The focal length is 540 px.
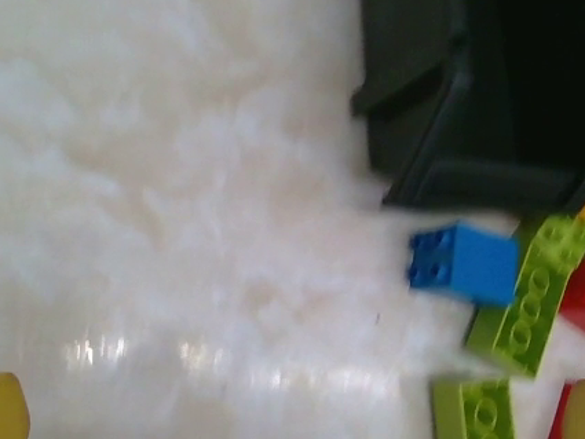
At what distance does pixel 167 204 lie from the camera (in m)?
0.230

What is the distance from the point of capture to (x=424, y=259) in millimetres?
265

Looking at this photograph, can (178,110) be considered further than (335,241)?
No

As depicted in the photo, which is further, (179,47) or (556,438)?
(556,438)

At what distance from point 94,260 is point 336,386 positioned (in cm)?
12.0

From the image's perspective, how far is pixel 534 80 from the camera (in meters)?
0.304

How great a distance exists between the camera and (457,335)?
282 millimetres

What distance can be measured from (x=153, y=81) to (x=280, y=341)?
0.128 meters

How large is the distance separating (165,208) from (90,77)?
0.063 meters

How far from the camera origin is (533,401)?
0.970 feet

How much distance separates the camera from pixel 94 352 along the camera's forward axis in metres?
0.209

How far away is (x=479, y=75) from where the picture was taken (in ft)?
1.033

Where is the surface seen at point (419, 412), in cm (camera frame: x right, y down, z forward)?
(6.1, 9.3, 26.4)

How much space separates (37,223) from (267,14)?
14.7 cm

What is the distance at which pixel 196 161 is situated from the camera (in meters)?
0.239

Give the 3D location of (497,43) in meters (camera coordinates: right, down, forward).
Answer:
(0.125, -0.107, 0.325)

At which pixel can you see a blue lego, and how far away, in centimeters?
(463, 262), 25.1 centimeters
